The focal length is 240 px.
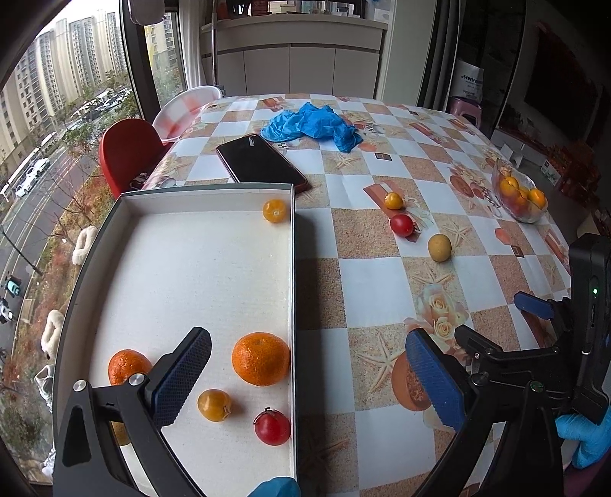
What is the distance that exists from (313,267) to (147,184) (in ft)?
0.890

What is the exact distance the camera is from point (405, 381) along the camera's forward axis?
0.154 m

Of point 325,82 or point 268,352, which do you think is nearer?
point 268,352

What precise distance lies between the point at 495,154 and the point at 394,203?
43.5 centimetres

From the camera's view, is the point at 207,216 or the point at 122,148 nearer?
the point at 207,216

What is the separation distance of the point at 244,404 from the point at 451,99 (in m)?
1.927

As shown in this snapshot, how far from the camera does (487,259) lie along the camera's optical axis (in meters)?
0.222

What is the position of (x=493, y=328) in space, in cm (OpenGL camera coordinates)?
(18.6, -6.7, -17.4)

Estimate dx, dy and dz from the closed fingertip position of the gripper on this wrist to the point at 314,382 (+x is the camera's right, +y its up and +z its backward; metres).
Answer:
(0.005, -0.052, -0.024)

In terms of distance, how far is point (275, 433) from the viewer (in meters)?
0.115

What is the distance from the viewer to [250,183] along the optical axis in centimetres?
21.9

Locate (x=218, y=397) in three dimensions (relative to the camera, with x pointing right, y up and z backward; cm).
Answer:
(-5.7, -8.6, -12.4)

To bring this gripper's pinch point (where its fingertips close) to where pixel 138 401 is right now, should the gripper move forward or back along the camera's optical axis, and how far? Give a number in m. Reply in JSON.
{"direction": "back", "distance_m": 0.080}

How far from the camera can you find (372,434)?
13.1 centimetres

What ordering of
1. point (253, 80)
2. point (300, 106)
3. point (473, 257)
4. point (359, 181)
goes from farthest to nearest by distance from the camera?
point (253, 80), point (300, 106), point (359, 181), point (473, 257)

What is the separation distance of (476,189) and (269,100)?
1.581ft

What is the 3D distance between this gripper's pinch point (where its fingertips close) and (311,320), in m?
0.052

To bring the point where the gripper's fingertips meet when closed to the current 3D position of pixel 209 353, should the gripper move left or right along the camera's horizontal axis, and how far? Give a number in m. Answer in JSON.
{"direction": "left", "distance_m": 0.049}

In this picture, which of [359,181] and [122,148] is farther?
[122,148]

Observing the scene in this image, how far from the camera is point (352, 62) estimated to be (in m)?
1.078

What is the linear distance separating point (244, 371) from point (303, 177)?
222 mm

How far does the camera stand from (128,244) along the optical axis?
0.207m

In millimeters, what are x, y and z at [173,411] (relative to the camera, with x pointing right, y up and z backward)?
(-50, -56, -64)

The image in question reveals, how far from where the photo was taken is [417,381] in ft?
0.503

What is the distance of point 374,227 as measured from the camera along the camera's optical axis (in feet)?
0.786

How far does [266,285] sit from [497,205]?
37.4cm

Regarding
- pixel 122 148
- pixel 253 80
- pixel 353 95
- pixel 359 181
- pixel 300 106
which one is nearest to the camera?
pixel 359 181
